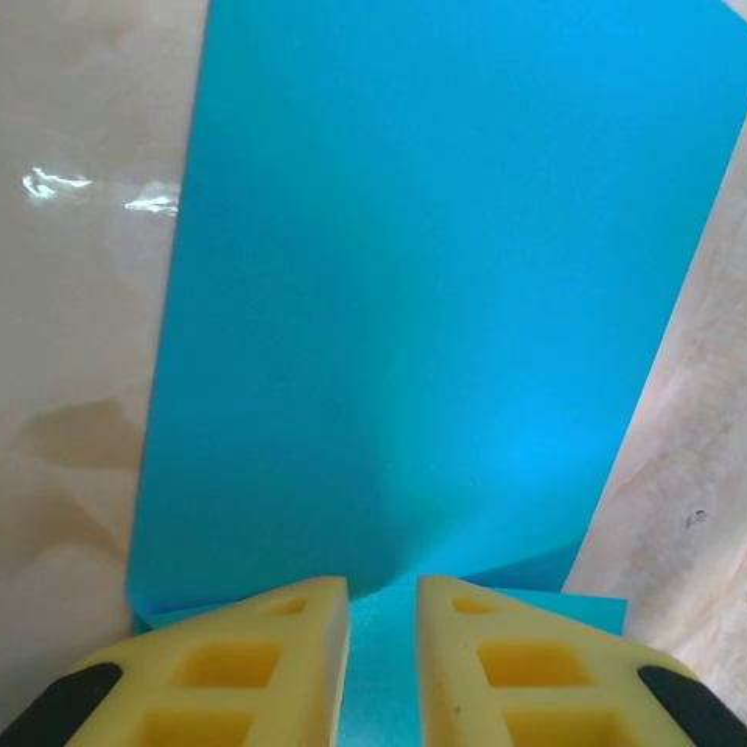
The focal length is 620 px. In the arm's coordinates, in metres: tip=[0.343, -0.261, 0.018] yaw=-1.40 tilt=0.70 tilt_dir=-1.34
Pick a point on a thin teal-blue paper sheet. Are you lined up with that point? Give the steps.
Thin teal-blue paper sheet: pixel (447, 198)
Spot straight below the gripper: (366, 592)
Error right in the image: about 0.014 m
Error up in the image: about 0.058 m
Image right, in the arm's axes = (cos(yaw), sin(yaw)) = (cos(-1.40), sin(-1.40)) = (0.170, -0.985)
Image up, in the arm's axes = (-sin(yaw), cos(yaw)) = (0.985, 0.170)
Move = error right * image right + error up * image up = 0.014 * (0.170, -0.985) + 0.058 * (0.985, 0.170) = (0.060, -0.004) m
New position = tip + move = (0.343, -0.261) + (0.060, -0.004) = (0.403, -0.265) m
Distance to move = sqrt(0.060^2 + (-0.004)^2) = 0.060 m
Lined up (within 0.02 m)? 0.060 >= 0.02, so no
